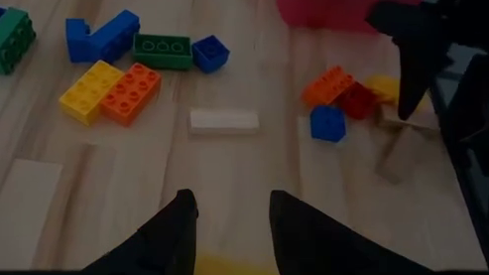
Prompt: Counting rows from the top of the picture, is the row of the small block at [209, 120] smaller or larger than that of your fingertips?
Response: smaller

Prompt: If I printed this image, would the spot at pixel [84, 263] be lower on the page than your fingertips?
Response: yes

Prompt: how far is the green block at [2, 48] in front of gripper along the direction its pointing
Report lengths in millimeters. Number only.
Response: 226

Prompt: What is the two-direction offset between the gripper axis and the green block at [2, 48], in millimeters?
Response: left by 208, then up by 45

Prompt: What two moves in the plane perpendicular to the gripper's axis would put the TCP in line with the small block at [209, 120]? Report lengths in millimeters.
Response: left by 8, then down by 27

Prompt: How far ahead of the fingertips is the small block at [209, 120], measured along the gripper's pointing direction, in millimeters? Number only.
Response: 223

